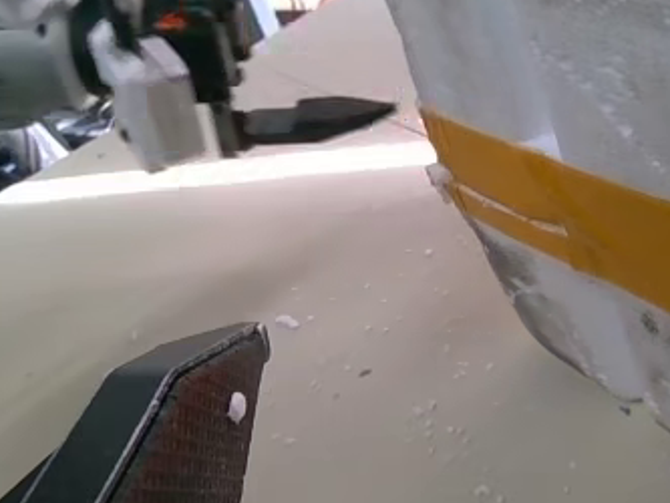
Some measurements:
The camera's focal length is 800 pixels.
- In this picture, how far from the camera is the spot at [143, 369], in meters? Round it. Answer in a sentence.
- Looking through the camera, the spot at [143, 369] is about 0.08m away.
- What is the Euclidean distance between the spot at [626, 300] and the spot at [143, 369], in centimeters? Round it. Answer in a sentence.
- The distance separating the spot at [626, 300] and the spot at [143, 369] is roughly 21cm.
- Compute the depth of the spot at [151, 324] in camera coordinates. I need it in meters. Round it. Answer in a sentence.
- From the viewpoint of this photo, the spot at [151, 324] is 0.53m away.
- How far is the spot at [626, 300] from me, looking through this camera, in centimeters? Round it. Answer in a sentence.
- The spot at [626, 300] has a depth from the camera of 26cm.
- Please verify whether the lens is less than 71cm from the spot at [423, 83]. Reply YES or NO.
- YES
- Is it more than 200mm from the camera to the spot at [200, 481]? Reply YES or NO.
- NO
